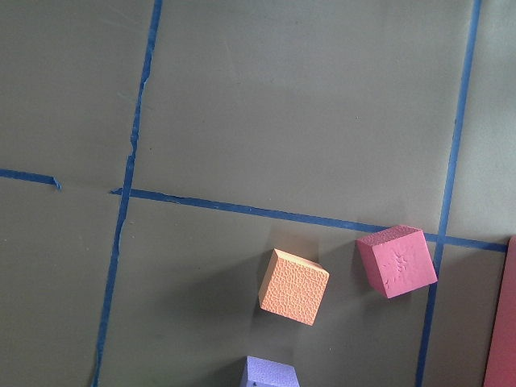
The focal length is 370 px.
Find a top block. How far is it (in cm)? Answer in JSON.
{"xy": [397, 260], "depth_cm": 41.2}
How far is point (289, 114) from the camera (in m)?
0.466
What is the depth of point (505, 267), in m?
0.473
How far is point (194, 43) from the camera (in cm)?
46.1
